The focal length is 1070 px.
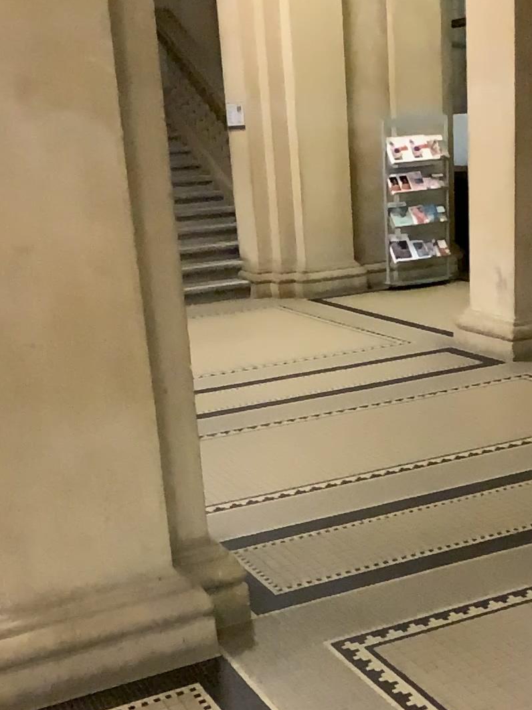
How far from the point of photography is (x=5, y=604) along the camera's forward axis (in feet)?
10.5

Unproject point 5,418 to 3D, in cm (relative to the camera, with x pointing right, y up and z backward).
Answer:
(-73, -18, -304)

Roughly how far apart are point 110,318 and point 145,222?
29cm

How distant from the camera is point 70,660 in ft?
10.3

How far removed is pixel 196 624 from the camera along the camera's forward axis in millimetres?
3262

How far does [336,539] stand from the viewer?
4.16 m

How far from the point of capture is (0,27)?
289 centimetres

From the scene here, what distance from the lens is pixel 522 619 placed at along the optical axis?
337 cm

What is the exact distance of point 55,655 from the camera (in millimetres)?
3129

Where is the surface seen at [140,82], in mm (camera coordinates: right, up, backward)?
(-349, 761, -3107)

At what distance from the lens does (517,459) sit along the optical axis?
4.89m

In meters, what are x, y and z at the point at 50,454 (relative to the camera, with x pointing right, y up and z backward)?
(-0.62, -0.29, -3.12)

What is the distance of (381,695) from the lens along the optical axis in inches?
117
